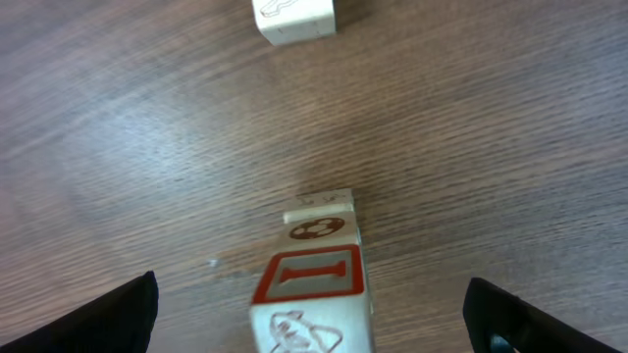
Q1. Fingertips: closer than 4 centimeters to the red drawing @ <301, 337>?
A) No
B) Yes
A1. B

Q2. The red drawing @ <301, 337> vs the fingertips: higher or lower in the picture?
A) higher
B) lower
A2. B

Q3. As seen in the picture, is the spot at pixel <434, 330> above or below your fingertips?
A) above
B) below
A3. B

